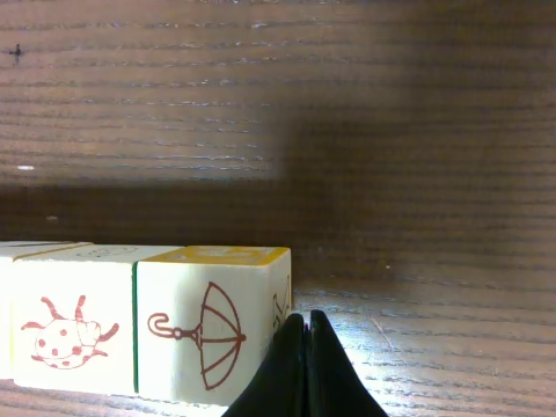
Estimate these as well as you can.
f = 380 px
Input: how far away is the spot at (7,250) from the camera in this shot
Output: Around 10.0 centimetres
Input: how far away is the umbrella block at (207,330) from the camera in this shot
Output: Around 8.0 centimetres
Input: how far away is the ladybug block at (73,330) from the camera in this shot
Output: Around 8.4 centimetres
Input: how far away is the spot at (412,63) from the camera in this shot
Output: Around 10.2 centimetres
Input: how far away is the spot at (451,249) from the camera in this shot
Output: Around 10.6 centimetres
Input: how far away is the spot at (104,346) from the camera in this shot
Output: Around 8.3 centimetres
Input: At what distance from the camera does the spot at (490,158) appear?
Output: Around 10.2 centimetres
